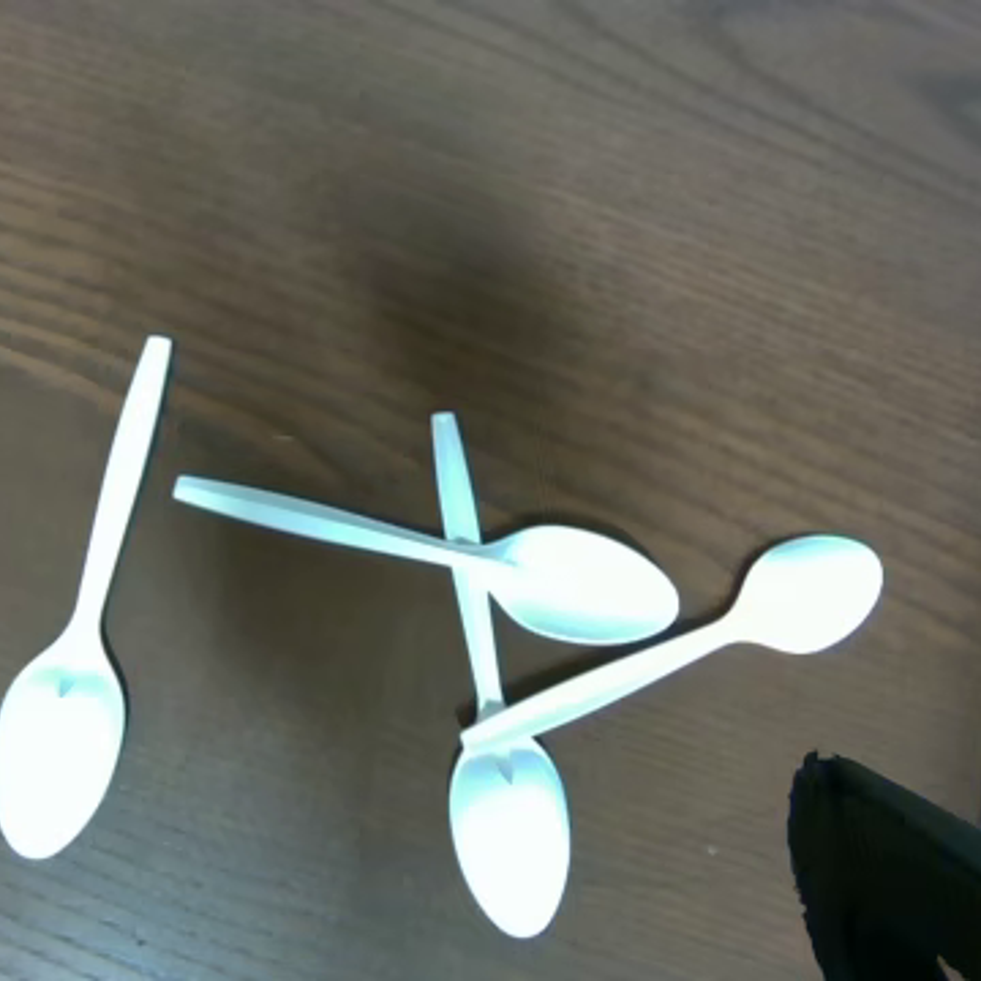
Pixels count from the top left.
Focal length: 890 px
Estimate the distance from the fingertips to the spoon at (61, 718).
[A] 4.4 in
[B] 7.7 in
[C] 13.6 in
B
